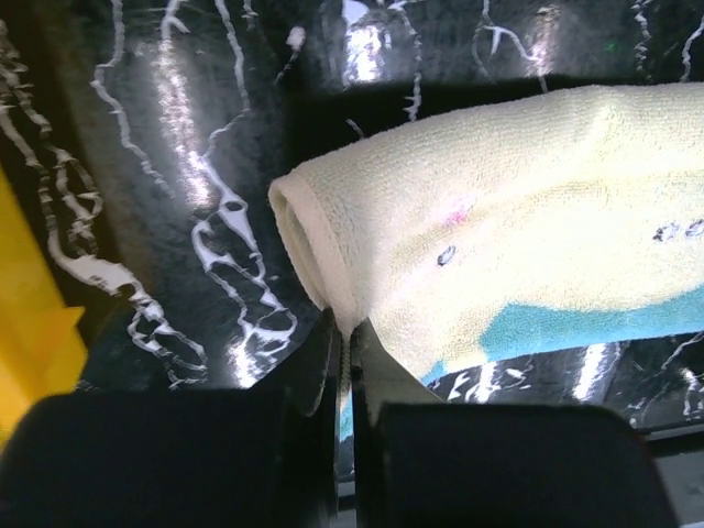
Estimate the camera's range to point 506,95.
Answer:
163 millimeters
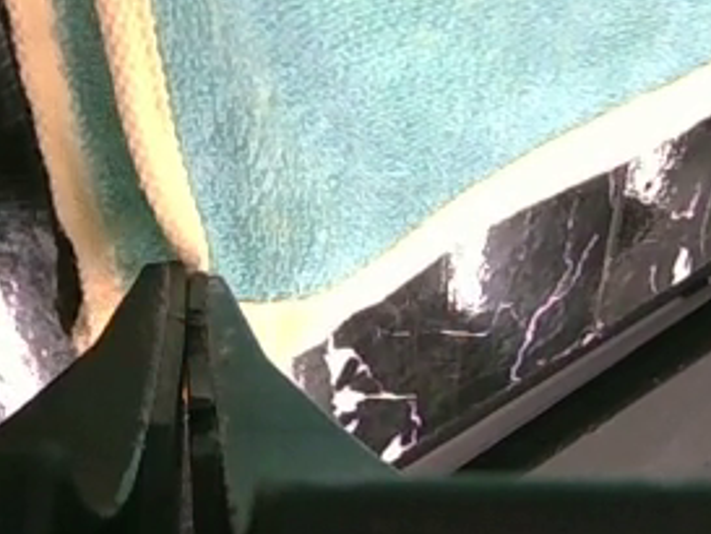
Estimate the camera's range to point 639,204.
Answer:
257 millimeters
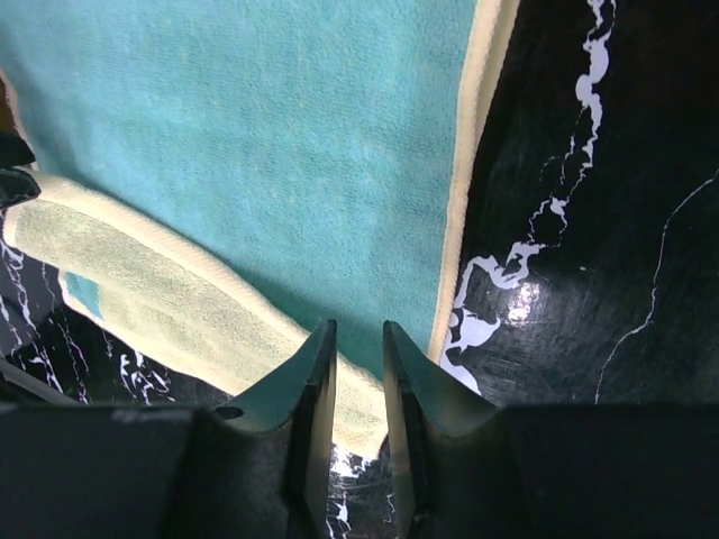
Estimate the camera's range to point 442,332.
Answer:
183 millimeters
